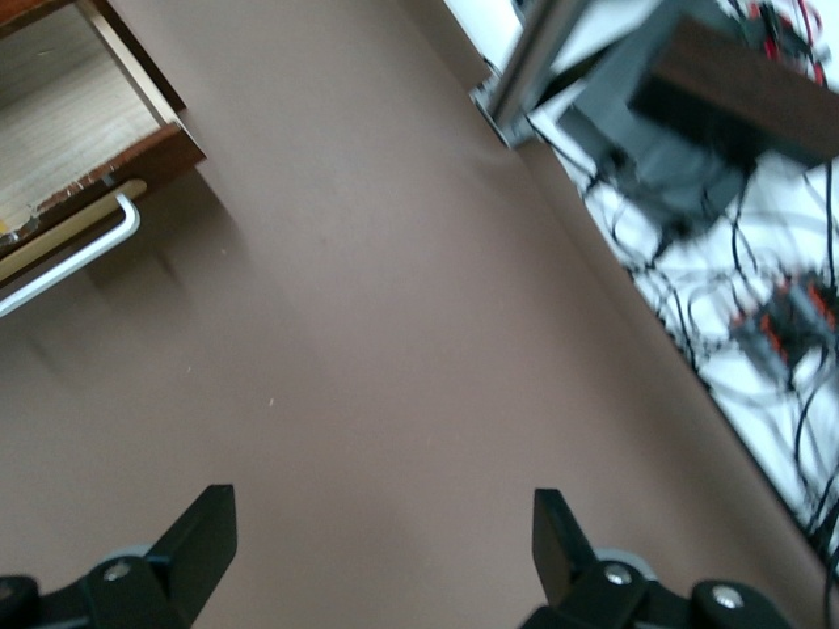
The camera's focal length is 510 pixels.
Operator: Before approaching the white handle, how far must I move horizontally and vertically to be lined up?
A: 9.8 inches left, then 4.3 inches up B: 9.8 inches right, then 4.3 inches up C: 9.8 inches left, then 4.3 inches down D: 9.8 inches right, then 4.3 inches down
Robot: A
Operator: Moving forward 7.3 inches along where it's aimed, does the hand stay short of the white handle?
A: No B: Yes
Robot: B
